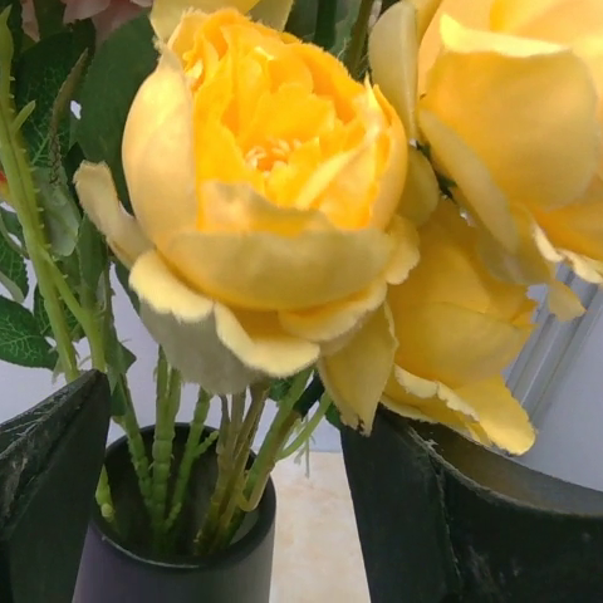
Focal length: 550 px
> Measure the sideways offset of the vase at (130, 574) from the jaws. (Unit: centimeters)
Left by 3.2 centimetres
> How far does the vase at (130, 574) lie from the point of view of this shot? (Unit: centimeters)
Approx. 18.0 centimetres
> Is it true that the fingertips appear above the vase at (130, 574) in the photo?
Yes
